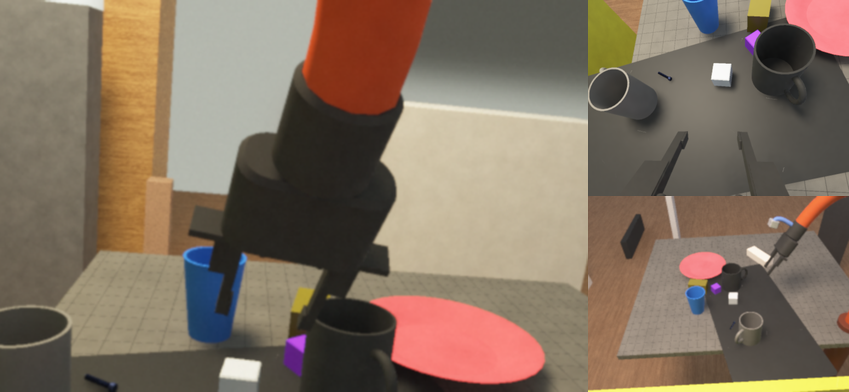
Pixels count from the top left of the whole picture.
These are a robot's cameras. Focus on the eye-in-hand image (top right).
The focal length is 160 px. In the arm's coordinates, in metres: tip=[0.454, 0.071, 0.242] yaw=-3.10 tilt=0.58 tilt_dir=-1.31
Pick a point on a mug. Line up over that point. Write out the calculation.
Mug: pixel (782, 57)
Going straight down, the gripper lands at: (728, 140)
Error right in the picture ≈ 0.112 m
Error up in the picture ≈ 0.159 m
Picture right, in the arm's axes = (cos(yaw), sin(yaw)) = (cos(-3.10), sin(-3.10)) = (-0.999, -0.042)
Picture up, in the arm's axes = (-sin(yaw), cos(yaw)) = (0.042, -0.999)
Move = error right × picture right + error up × picture up = 0.112 × (-0.999, -0.042) + 0.159 × (0.042, -0.999) = (-0.105, -0.164) m
Goal = tip + move = (0.454, 0.071) + (-0.105, -0.164) = (0.349, -0.093) m
Distance to move = √((-0.105)² + (-0.164)²) = 0.195 m
Already lined up (within 0.02 m)? 0.195 ≥ 0.02, so no
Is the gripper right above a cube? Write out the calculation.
Cube: pixel (722, 74)
Going straight down, the gripper lands at: (728, 140)
Error right in the picture ≈ -0.006 m
Error up in the picture ≈ 0.118 m
Picture right, in the arm's axes = (cos(yaw), sin(yaw)) = (cos(-3.10), sin(-3.10)) = (-0.999, -0.042)
Picture up, in the arm's axes = (-sin(yaw), cos(yaw)) = (0.042, -0.999)
Move = error right × picture right + error up × picture up = -0.006 × (-0.999, -0.042) + 0.118 × (0.042, -0.999) = (0.011, -0.118) m
Goal = tip + move = (0.454, 0.071) + (0.011, -0.118) = (0.465, -0.047) m
Distance to move = √(0.011² + (-0.118)²) = 0.119 m
Lined up (within 0.02 m)? 0.119 ≥ 0.02, so no
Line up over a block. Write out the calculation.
Block: pixel (751, 41)
Going straight down, the gripper lands at: (728, 140)
Error right in the picture ≈ 0.052 m
Error up in the picture ≈ 0.190 m
Picture right, in the arm's axes = (cos(yaw), sin(yaw)) = (cos(-3.10), sin(-3.10)) = (-0.999, -0.042)
Picture up, in the arm's axes = (-sin(yaw), cos(yaw)) = (0.042, -0.999)
Move = error right × picture right + error up × picture up = 0.052 × (-0.999, -0.042) + 0.190 × (0.042, -0.999) = (-0.044, -0.192) m
Goal = tip + move = (0.454, 0.071) + (-0.044, -0.192) = (0.410, -0.121) m
Distance to move = √((-0.044)² + (-0.192)²) = 0.197 m
Already lined up (within 0.02 m)? 0.197 ≥ 0.02, so no
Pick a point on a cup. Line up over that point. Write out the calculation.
Cup: pixel (703, 14)
Going straight down, the gripper lands at: (728, 140)
Error right in the picture ≈ -0.039 m
Error up in the picture ≈ 0.240 m
Picture right, in the arm's axes = (cos(yaw), sin(yaw)) = (cos(-3.10), sin(-3.10)) = (-0.999, -0.042)
Picture up, in the arm's axes = (-sin(yaw), cos(yaw)) = (0.042, -0.999)
Move = error right × picture right + error up × picture up = -0.039 × (-0.999, -0.042) + 0.240 × (0.042, -0.999) = (0.049, -0.238) m
Goal = tip + move = (0.454, 0.071) + (0.049, -0.238) = (0.503, -0.167) m
Distance to move = √(0.049² + (-0.238)²) = 0.243 m
Already lined up (within 0.02 m)? 0.243 ≥ 0.02, so no
